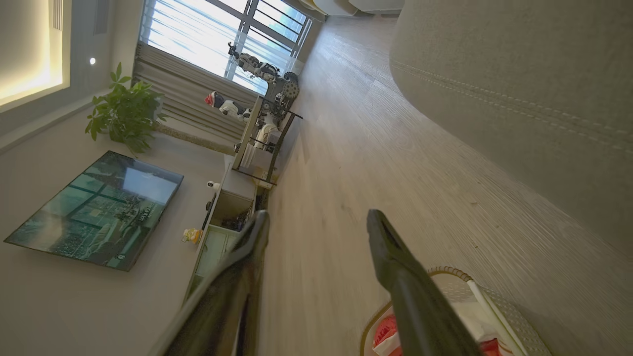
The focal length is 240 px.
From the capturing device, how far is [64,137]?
263.9 centimetres

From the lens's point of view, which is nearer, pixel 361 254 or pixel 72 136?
pixel 361 254

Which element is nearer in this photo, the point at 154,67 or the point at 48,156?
the point at 48,156

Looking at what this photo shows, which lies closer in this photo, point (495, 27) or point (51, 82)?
point (495, 27)

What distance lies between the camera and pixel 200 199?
2621 mm

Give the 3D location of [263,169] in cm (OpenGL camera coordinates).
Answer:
(-53.0, 7.6, -252.0)

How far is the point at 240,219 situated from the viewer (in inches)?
94.01

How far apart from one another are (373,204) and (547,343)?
58.4 cm

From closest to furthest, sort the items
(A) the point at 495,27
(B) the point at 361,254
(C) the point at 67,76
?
(A) the point at 495,27, (B) the point at 361,254, (C) the point at 67,76

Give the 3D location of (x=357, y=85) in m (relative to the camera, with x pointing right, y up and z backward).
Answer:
(0.243, 0.535, -1.434)

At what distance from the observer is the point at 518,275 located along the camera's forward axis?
42.9 centimetres

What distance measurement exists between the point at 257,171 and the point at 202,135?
51.44 inches

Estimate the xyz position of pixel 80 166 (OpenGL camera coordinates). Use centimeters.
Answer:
(-240.3, 10.8, -244.7)

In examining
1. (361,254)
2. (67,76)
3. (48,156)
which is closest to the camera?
(361,254)

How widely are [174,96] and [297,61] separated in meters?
1.86

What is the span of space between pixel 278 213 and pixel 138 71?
3.12 metres

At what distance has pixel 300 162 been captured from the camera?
2.02m

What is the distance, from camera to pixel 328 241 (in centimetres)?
113.5

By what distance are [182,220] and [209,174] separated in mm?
770

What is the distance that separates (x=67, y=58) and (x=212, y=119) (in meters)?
1.70

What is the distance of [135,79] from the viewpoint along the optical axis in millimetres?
3438

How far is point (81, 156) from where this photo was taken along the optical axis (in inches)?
100.77

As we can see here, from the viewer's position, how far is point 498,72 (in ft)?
0.79
